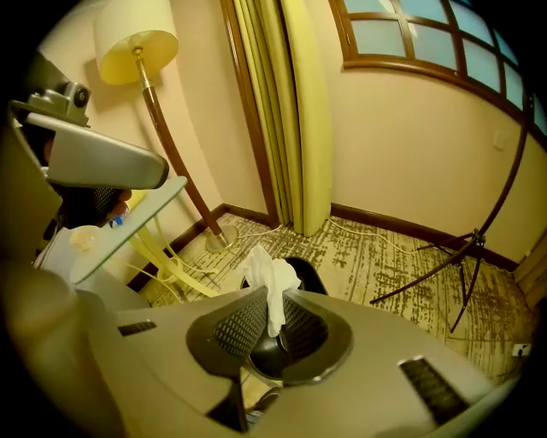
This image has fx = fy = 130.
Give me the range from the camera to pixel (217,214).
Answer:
~1139 millimetres.
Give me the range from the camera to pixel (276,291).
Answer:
~98 millimetres.
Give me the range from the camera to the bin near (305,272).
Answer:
~352 millimetres.
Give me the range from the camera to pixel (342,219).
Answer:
~872 millimetres.
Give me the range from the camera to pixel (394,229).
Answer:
~675 millimetres.
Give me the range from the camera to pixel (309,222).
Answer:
~733 millimetres.
